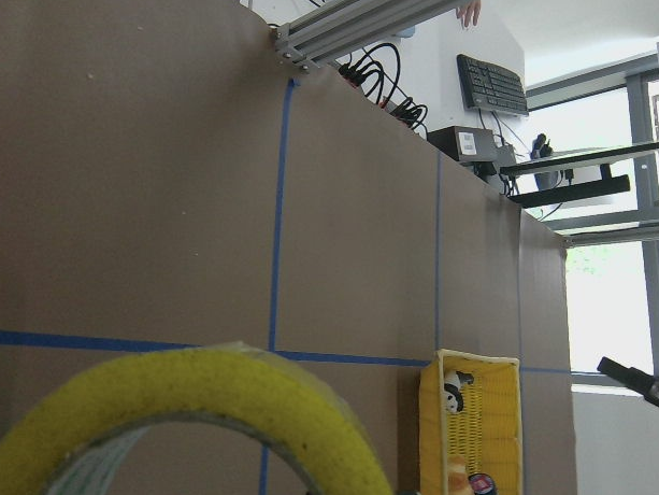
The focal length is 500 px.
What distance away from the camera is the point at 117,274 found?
43.7 centimetres

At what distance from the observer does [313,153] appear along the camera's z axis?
2.120ft

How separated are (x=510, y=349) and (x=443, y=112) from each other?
55.3 centimetres

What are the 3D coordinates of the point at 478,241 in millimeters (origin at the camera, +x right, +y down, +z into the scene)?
(294, -12, 985)

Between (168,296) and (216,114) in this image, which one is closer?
(168,296)

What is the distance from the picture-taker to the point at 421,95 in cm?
110.3

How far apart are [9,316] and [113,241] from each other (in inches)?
3.96

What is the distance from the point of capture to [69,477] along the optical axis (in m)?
0.105

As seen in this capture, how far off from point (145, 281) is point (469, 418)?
0.645 meters

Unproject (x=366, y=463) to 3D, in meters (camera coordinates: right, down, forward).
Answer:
(0.009, 0.053, 0.123)

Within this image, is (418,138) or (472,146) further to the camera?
(472,146)

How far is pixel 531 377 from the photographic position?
3.628 feet

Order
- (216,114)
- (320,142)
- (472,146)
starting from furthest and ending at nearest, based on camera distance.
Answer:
1. (472,146)
2. (320,142)
3. (216,114)

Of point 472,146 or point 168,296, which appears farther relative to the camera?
point 472,146

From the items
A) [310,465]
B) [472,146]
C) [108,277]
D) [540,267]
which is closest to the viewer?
[310,465]

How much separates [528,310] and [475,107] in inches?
20.56

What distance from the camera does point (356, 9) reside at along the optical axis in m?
0.554

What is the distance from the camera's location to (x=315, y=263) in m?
0.626

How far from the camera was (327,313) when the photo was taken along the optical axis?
63.4 centimetres

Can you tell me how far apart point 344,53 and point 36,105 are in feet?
1.179

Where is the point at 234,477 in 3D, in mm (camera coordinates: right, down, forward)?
(-96, 233, 503)

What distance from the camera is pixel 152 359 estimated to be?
0.402 ft

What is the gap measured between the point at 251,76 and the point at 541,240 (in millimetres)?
931
